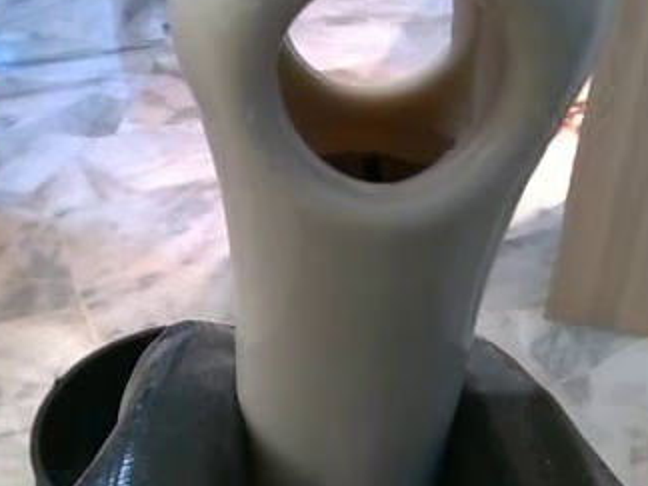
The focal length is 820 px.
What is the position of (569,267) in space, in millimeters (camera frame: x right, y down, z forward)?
(381, 38, 1288)

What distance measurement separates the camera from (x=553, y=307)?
1333mm

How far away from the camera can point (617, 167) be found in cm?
118.9

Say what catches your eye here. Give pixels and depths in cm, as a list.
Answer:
- broom handle (363, 331): 6.4 cm

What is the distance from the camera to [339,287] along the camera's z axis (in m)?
0.062

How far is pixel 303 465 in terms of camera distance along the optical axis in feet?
0.235

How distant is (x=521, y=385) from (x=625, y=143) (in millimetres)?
1167

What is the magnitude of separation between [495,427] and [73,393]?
2.725 feet

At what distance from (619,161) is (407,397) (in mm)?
1196

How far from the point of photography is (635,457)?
3.610 feet

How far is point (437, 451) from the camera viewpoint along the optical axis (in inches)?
3.00

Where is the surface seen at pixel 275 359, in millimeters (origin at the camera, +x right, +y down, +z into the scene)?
(-4, 10, 68)

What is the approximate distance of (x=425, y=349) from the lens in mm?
67

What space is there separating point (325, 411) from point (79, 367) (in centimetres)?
82.9

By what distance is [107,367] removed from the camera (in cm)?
87.6
